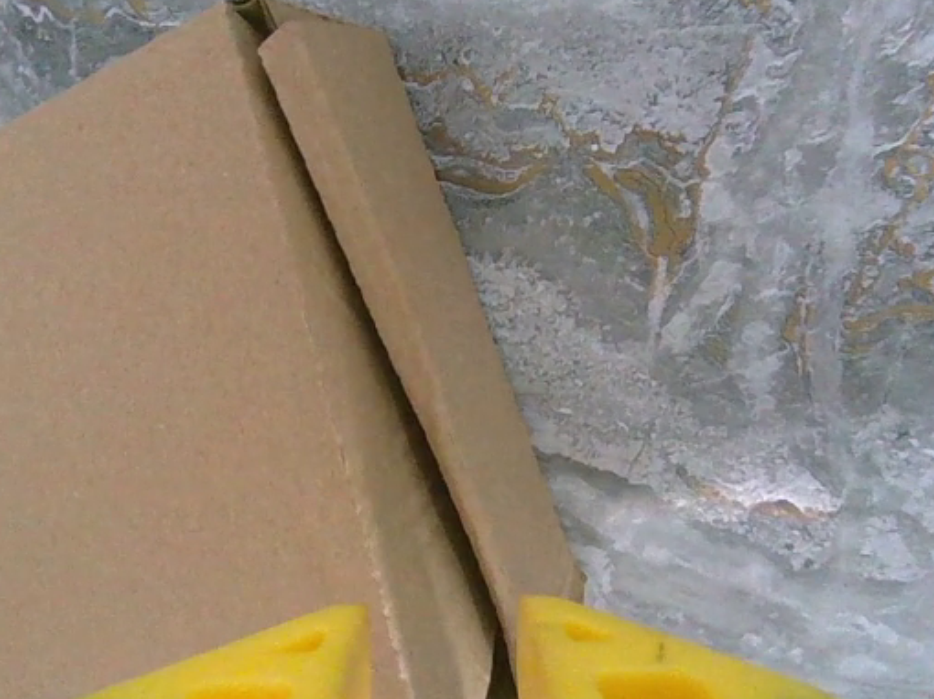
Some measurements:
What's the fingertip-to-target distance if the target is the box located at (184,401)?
Approx. 79 mm
